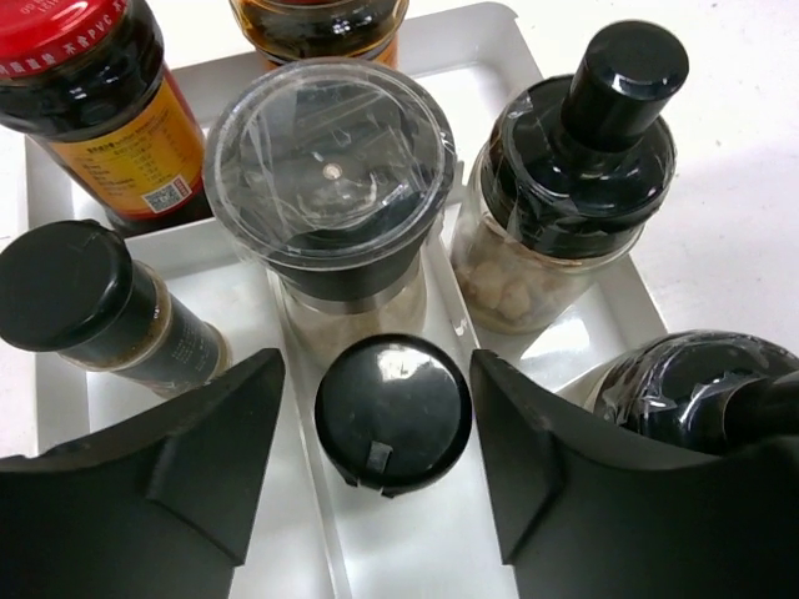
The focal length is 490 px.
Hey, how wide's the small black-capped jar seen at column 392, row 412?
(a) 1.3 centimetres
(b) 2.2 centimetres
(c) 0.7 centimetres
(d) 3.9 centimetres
d
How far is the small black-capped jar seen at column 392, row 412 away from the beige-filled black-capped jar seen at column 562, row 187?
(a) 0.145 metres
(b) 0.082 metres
b
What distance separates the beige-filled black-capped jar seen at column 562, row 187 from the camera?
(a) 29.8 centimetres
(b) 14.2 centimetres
b
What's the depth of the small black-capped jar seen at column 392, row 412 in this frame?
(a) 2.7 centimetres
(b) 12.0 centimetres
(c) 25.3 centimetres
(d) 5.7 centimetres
b
